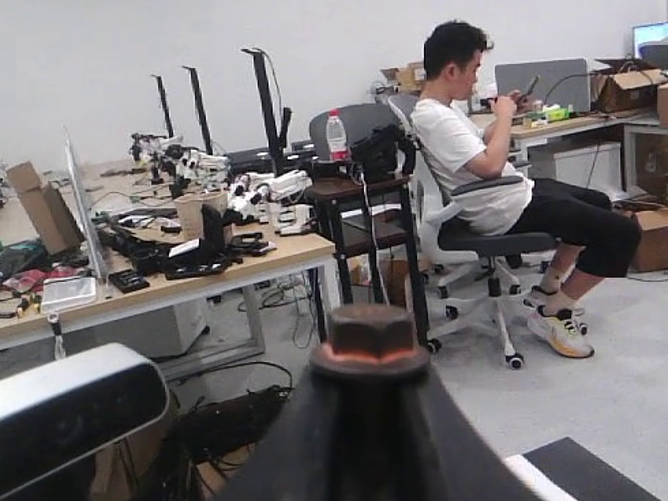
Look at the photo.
Compared with point 171,25, is point 229,228 closer to the camera?

yes

How far off is point 525,26 from whoever took this picture? Use a full sentence.

The range from the camera to point 525,26 is 4.90 metres.

Give an estimate of the distance between point 469,53 and point 229,228. Use a full sentence.

Between point 469,53 and point 229,228, the distance is 1.09 metres.

How far is point 295,281 from point 171,25? Tell me briefly.

Straight-line distance, point 295,281 to point 171,25: 1.80 metres.

Let me know the depth of point 565,187. Use a full sentence.

Seen from the camera, point 565,187 lies at a depth of 2.58 metres.

